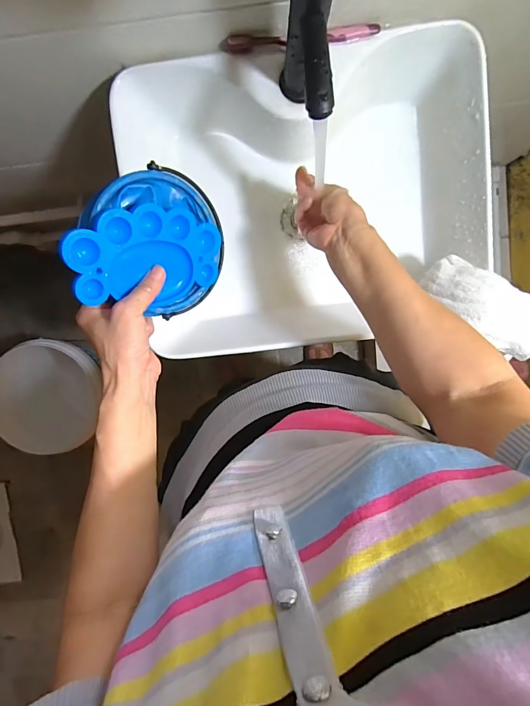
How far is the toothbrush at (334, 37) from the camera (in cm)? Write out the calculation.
Edges: (220, 45), (379, 33)
Physical span across the line of sight ≈ 18.8 cm
Span in the image = √((379 - 220)² + (45 - 33)²) = 159 px
Focal length ≈ 380 px
Depth = focal length · physical span / span in the image = 380 · 18.8 / 159 = 44.9 cm
